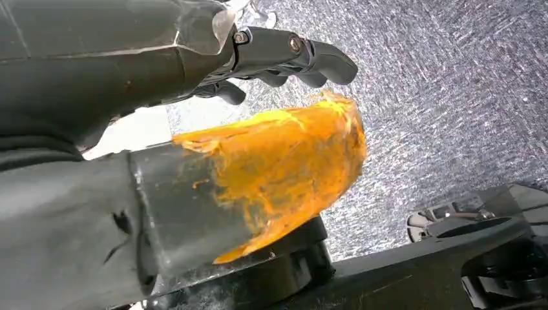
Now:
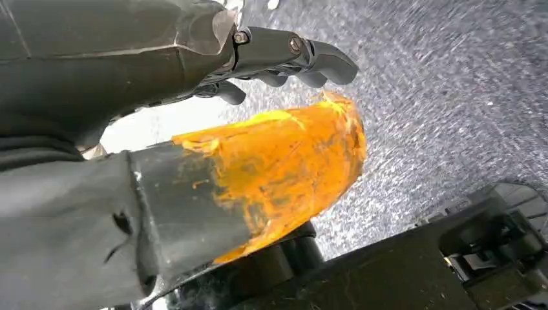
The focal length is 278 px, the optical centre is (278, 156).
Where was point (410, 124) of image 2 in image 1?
[431, 110]
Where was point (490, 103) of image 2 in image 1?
[526, 98]
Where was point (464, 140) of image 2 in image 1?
[488, 135]
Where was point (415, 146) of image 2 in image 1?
[433, 134]
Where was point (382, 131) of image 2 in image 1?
[401, 113]
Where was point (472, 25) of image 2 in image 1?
[526, 6]
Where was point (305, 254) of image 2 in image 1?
[315, 264]
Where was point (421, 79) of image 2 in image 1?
[453, 63]
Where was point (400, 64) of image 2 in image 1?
[433, 43]
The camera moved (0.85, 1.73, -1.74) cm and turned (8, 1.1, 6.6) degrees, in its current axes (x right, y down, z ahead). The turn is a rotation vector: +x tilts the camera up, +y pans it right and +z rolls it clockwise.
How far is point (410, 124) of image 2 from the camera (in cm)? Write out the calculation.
Same point in image 1: (431, 110)
Lens distortion: small
With the camera's turn undone = (431, 110) rotated by (-8, -1.1, -6.6) degrees = (418, 133)
Disparity in y = 133 - 124 = 9 px, too small to triangulate
Depth ~ 54.7 cm
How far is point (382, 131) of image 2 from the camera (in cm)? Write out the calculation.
Same point in image 1: (401, 113)
Lens distortion: small
With the camera's turn undone = (401, 113) rotated by (-8, -1.1, -6.6) degrees = (389, 139)
Disparity in y = 139 - 131 = 8 px, too small to triangulate
Depth ~ 58.7 cm
